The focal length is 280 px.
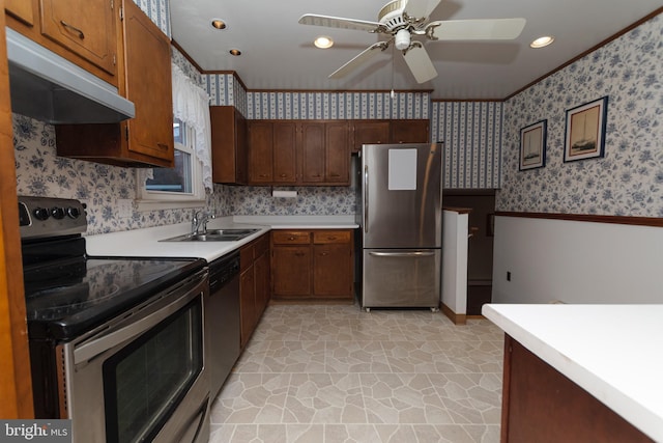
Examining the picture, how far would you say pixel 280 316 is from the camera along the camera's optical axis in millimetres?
2850

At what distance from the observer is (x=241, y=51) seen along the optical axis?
2.48 metres

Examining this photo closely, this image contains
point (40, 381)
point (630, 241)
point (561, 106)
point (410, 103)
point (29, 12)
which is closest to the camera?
point (40, 381)

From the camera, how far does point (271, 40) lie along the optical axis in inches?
91.5

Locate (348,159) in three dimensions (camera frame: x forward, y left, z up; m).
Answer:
(3.39, -0.21, 0.76)

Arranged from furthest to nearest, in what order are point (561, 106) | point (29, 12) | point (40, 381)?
point (561, 106), point (29, 12), point (40, 381)

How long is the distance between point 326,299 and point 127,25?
2788mm

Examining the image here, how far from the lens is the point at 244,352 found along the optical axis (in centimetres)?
218

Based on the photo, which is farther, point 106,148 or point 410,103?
point 410,103

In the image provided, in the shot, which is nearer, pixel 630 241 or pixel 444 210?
pixel 630 241

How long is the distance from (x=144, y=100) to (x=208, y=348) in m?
1.26

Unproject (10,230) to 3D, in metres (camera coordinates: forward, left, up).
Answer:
(0.51, 0.60, -0.02)

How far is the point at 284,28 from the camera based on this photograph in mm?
2150

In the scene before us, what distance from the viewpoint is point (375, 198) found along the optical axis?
288cm

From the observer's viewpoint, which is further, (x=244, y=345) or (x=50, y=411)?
(x=244, y=345)

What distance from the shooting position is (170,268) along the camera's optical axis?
1.12 meters

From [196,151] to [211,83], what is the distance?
0.84 m

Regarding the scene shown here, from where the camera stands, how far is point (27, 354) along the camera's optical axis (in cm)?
54

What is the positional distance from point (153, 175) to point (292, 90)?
2.06 meters

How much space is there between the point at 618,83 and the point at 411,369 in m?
2.78

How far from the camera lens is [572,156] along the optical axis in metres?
2.64

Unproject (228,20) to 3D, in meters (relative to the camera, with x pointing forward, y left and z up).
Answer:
(2.04, 0.76, 1.49)

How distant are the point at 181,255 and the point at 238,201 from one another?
7.75 ft
